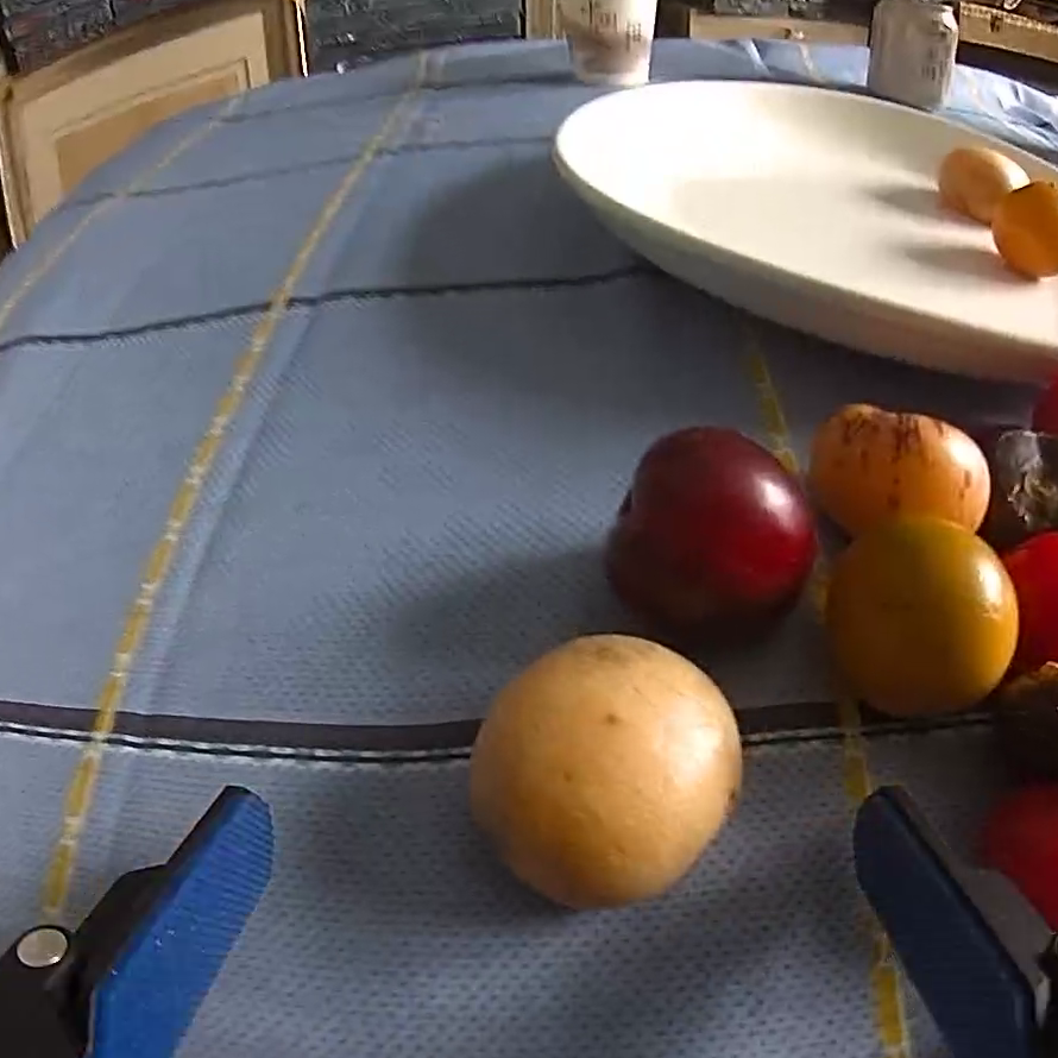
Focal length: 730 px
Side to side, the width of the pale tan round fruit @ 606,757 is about 42 mm.
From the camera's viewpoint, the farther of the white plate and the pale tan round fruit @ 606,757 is the white plate.
